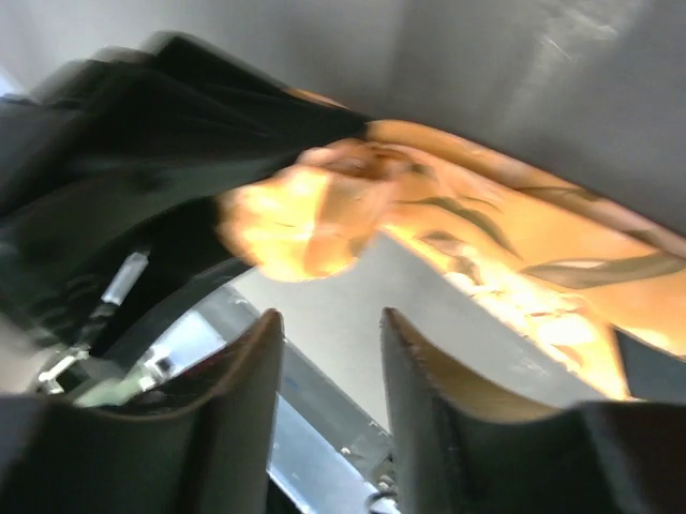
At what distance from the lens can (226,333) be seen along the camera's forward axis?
0.460 metres

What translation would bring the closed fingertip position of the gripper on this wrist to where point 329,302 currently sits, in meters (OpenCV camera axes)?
(-0.005, 0.007, 0.121)

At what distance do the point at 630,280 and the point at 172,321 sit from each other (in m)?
0.161

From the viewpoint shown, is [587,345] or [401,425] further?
[587,345]

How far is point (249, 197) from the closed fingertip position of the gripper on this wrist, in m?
0.052

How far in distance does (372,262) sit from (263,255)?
2.79 inches

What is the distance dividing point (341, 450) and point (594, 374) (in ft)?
0.994

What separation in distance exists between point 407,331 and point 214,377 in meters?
0.055

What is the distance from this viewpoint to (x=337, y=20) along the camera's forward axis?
0.151m

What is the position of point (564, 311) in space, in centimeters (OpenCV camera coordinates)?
(7.7, 1.7, 14.4)

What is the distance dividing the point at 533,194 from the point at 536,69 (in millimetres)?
38

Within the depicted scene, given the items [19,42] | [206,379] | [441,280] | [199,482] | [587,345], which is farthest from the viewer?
[19,42]

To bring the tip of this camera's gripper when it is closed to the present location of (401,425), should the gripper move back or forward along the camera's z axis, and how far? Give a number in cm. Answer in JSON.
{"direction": "back", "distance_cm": 4.1}

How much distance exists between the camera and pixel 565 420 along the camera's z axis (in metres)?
0.038

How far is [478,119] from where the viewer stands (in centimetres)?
13.5

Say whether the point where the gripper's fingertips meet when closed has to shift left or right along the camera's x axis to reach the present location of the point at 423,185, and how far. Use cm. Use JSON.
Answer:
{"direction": "right", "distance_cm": 3.3}

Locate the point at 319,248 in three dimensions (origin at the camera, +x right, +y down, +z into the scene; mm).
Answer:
(-8, -4, 154)

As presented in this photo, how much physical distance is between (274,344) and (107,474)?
85mm

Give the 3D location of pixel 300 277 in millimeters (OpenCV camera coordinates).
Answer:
(-16, 7, 159)

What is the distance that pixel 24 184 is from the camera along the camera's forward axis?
0.101 meters

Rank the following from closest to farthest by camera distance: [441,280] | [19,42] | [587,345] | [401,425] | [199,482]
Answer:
[199,482] < [401,425] < [587,345] < [441,280] < [19,42]

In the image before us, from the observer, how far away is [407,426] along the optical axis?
99 millimetres

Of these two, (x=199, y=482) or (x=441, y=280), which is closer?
(x=199, y=482)

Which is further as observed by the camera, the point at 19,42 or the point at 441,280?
the point at 19,42

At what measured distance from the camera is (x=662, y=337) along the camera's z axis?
0.412ft

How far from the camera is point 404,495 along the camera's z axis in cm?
10.3

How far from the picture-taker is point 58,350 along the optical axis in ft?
0.448
